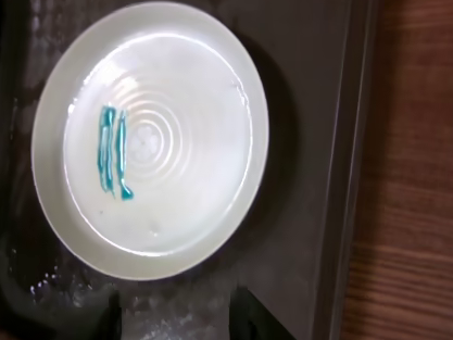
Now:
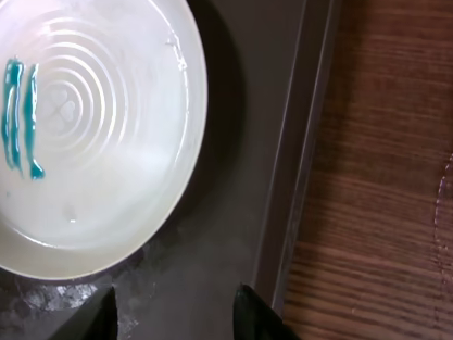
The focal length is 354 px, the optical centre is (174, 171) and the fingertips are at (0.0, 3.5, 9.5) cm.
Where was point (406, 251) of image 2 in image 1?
out of view
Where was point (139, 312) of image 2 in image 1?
[215, 315]
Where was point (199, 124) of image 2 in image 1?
[263, 146]
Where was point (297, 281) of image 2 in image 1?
[356, 277]
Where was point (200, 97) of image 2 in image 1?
[262, 124]
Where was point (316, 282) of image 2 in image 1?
[374, 278]
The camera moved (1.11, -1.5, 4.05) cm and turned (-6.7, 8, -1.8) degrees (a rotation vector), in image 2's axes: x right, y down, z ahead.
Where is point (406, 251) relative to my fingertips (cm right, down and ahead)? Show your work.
Same point in image 1: out of view, so can't triangulate
Depth by eye ≈ 15.1 cm
Right of the camera = (x - centre x) × depth / focal length = (406 - 174) × 15.1 / 354 = 9.9 cm
Down from the camera = (y - centre y) × depth / focal length = (251 - 171) × 15.1 / 354 = 3.4 cm
Offset = (right, down, depth) - fingertips = (9.9, 3.4, 15.1) - (0.0, 3.5, 9.5) = (9.9, -0.1, 5.6) cm
Between the fingers? no
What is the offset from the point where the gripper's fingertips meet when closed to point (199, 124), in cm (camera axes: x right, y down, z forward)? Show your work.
Same point in image 1: (263, 146)
Lens distortion: small
With the camera's turn undone = (263, 146) rotated by (6.7, -8, 1.8) degrees = (214, 107)
Parallax in y = 107 - 124 = -17 px
Pixels from centre = 107 - 171 = -64 px
Depth = (focal length × move down - pixels from centre × move ahead) / parallax = (354 × (-1.5) - (-64) × 4.05) / (-17) = (-531 - (-259.2)) / (-17) = -271.8 / (-17) = 16.0 cm
Right of the camera = (x - centre x) × depth / focal length = (199 - 174) × 16.0 / 354 = 1.1 cm
Down from the camera = (y - centre y) × depth / focal length = (124 - 171) × 16.0 / 354 = -2.1 cm
Offset = (right, down, depth) - fingertips = (1.1, -2.1, 16.0) - (0.0, 3.5, 9.5) = (1.1, -5.6, 6.5) cm
Between the fingers? no
